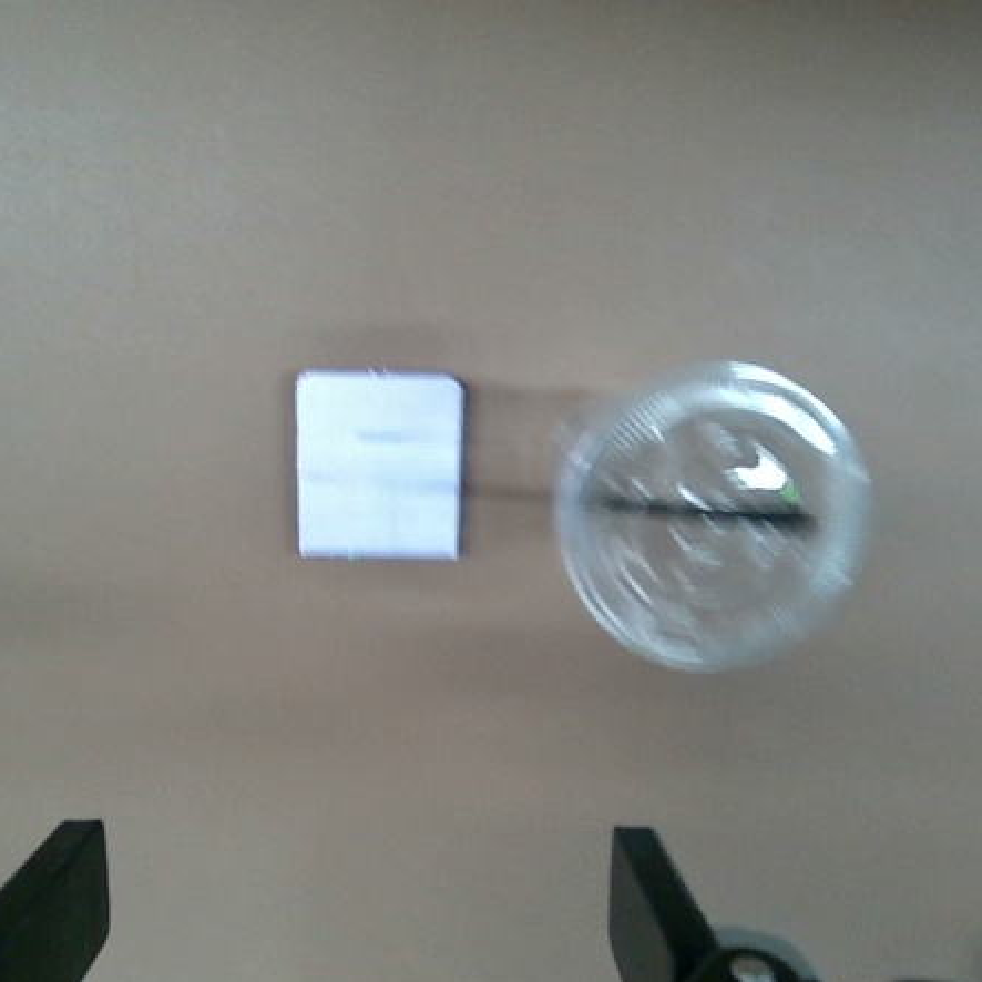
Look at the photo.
The gap from the gripper tips to the small white tag at [377, 433] is around 25 centimeters.
